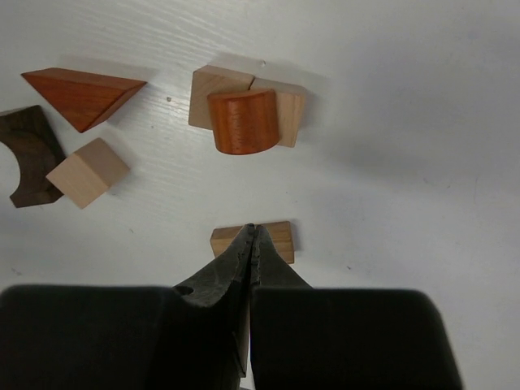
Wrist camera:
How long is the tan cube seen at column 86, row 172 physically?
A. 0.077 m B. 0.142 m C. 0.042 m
C

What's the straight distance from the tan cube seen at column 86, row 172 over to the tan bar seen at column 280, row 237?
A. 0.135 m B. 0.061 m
A

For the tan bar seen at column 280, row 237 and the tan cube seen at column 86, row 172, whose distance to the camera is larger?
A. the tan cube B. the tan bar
B

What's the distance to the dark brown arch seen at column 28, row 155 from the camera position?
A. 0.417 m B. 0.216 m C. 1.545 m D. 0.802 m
B

